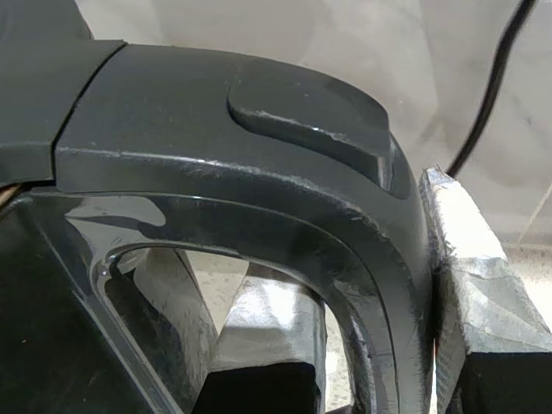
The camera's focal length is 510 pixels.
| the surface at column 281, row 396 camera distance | 73 mm |
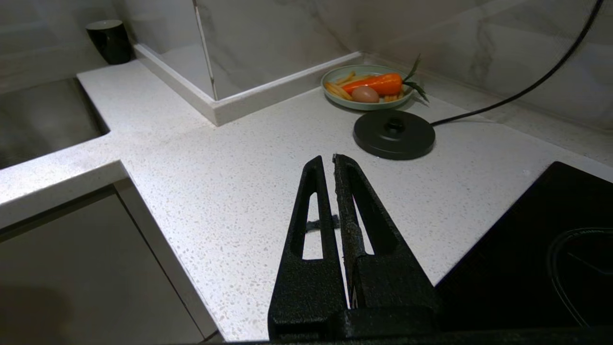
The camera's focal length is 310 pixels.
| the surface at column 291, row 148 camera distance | 529 mm |
